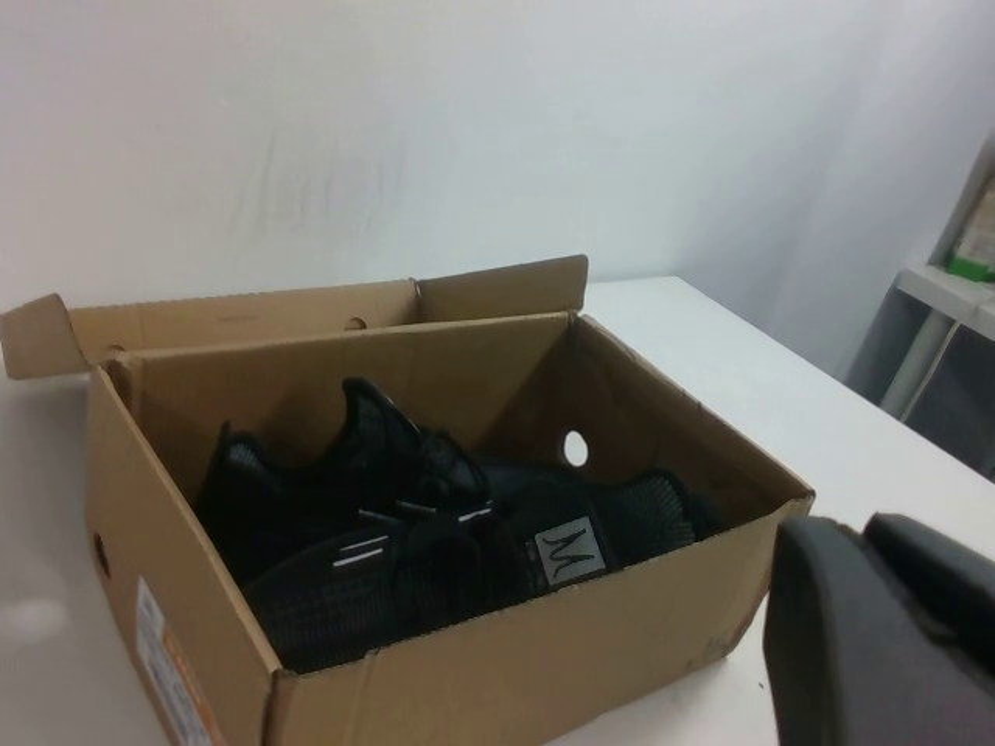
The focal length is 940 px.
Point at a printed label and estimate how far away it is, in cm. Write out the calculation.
Pixel: (568, 547)
Endpoints: (541, 561), (596, 542)
Span in pixels = √((596 − 541)² + (561 − 542)²) = 58 px
Real span ≈ 2.7 cm
Depth = focal length × real span ÷ span in pixels = 940 × 2.7 ÷ 58 = 43.8 cm
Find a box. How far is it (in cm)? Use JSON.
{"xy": [520, 675], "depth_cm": 41.9}
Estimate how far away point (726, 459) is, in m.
0.55
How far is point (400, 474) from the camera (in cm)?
51.1
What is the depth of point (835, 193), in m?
1.20
